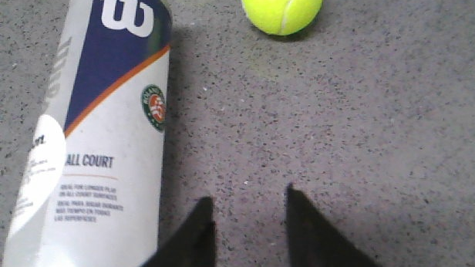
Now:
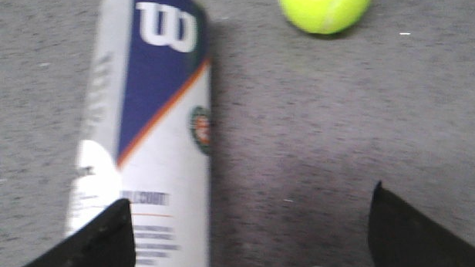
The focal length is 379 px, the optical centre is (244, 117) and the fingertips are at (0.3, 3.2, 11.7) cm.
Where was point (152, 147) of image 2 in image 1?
[101, 116]
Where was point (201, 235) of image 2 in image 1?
[149, 201]
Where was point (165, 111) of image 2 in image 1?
[118, 86]
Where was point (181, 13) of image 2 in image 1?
[143, 4]
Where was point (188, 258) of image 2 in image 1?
[131, 219]
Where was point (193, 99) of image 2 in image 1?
[149, 79]
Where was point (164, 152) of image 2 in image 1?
[113, 120]
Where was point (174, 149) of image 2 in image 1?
[124, 118]
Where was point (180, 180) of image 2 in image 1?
[127, 147]
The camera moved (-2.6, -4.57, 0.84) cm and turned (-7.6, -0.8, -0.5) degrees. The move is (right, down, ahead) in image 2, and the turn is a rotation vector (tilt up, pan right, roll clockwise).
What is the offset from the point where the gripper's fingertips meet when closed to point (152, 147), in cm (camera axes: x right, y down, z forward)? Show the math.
Match in image 1: (101, 116)
Lens distortion: small
With the camera's turn undone = (101, 116) rotated by (7.6, 0.8, 0.5) degrees = (106, 64)
Shift in y = 64 - 147 = -83 px
Pixels from centre = 64 - 117 = -53 px
Depth = (focal length * move down - pixels from centre * move ahead) / shift = (379 * (-4.57) - (-53) * 0.84) / (-83) = (-1732.03 - (-44.52)) / (-83) = -1687.51 / (-83) = 20.3 cm
Right of the camera = (x - centre x) * depth / focal length = (152 - 244) * 20.3 / 379 = -4.9 cm
Down from the camera = (y - centre y) * depth / focal length = (147 - 117) * 20.3 / 379 = 1.6 cm
From the fingertips = (right, down, depth) - fingertips = (-4.9, 1.6, 20.3) - (0.3, 3.2, 11.7) = (-5.2, -1.6, 8.6) cm
Between the fingers? no
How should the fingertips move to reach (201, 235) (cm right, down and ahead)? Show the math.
Match in image 1: (149, 201)
Lens distortion: small
With the camera's turn undone = (149, 201) rotated by (7.6, 0.8, 0.5) degrees = (156, 148)
Shift in y = 148 - 235 = -87 px
Pixels from centre = 148 - 117 = 31 px
Depth = (focal length * move down - pixels from centre * move ahead) / shift = (379 * (-4.57) - 31 * 0.84) / (-87) = (-1732.03 - 26.04) / (-87) = -1758.07 / (-87) = 20.2 cm
Right of the camera = (x - centre x) * depth / focal length = (201 - 244) * 20.2 / 379 = -2.3 cm
Down from the camera = (y - centre y) * depth / focal length = (235 - 117) * 20.2 / 379 = 6.3 cm
From the fingertips = (right, down, depth) - fingertips = (-2.3, 6.3, 20.2) - (0.3, 3.2, 11.7) = (-2.6, 3.1, 8.5) cm
Between the fingers? no
